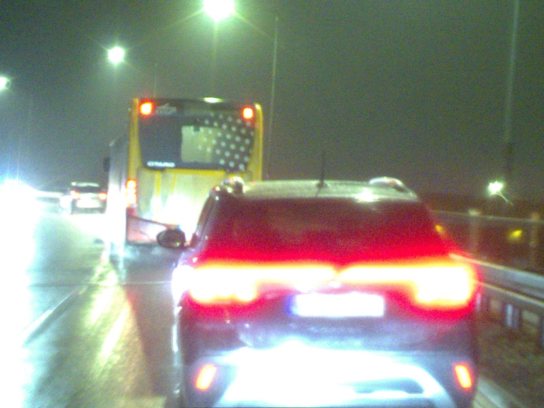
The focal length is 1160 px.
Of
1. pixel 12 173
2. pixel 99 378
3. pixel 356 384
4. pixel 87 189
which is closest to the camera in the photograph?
pixel 356 384

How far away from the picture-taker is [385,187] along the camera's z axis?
6.28m

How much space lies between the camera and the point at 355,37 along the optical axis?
19.0ft

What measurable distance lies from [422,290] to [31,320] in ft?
24.9

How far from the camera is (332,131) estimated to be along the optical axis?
230 inches

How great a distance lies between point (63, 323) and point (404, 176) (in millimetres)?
7397

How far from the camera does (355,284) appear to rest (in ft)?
18.9

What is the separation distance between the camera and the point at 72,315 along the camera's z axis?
43.3 ft

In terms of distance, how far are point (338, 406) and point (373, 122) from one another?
1.39 meters

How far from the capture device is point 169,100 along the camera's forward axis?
20859mm

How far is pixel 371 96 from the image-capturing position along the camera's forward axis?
5.87m

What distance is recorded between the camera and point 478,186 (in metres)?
5.96

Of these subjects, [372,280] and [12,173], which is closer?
[372,280]

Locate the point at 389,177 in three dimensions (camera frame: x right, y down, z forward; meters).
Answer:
(0.60, -0.13, 5.88)

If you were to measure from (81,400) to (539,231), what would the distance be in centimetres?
1340

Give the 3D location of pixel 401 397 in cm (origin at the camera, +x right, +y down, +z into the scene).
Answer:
(63, 94, 570)

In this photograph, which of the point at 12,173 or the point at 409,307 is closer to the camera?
the point at 409,307

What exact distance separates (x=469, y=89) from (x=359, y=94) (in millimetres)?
545

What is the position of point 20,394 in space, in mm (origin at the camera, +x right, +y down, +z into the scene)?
(-1824, 1371, 8443)

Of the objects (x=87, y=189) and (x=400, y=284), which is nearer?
(x=400, y=284)

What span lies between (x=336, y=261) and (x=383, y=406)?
74cm

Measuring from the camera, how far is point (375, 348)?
5767mm

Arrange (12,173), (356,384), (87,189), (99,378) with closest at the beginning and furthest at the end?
(356,384)
(99,378)
(12,173)
(87,189)
